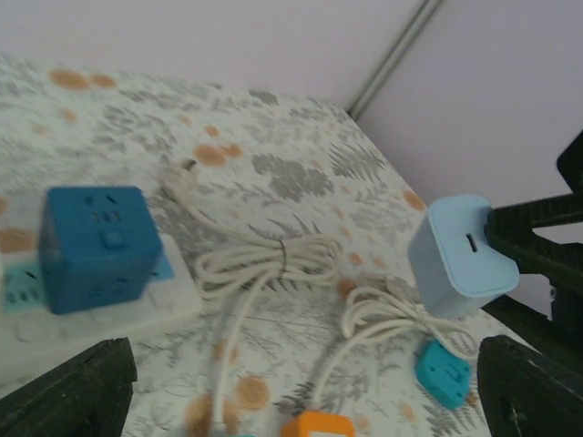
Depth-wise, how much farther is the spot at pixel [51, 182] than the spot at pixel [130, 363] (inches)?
10 in
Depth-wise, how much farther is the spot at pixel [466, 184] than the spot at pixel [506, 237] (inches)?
21 in
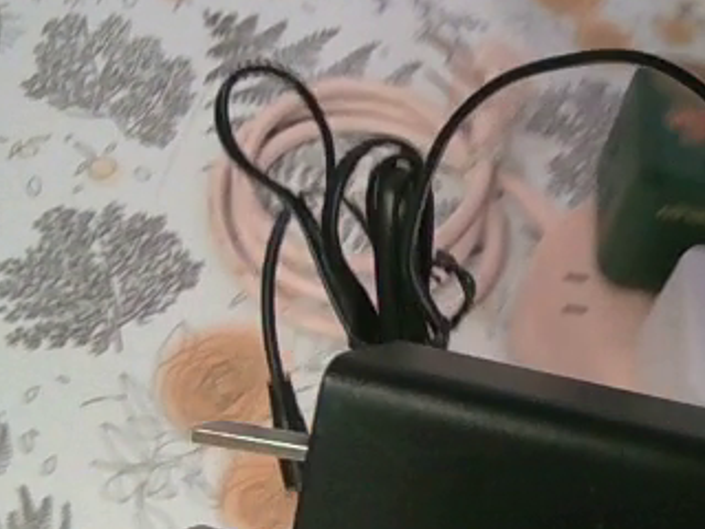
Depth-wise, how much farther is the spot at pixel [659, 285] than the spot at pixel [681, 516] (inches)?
9 in
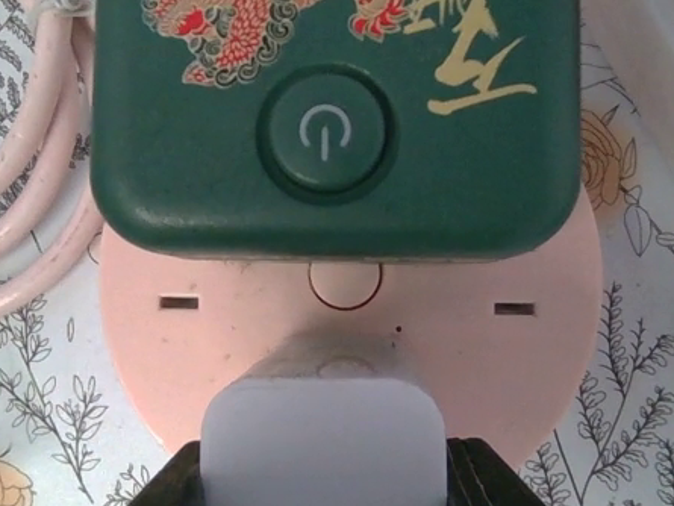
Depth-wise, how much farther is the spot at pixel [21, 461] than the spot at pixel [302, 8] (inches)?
3 in
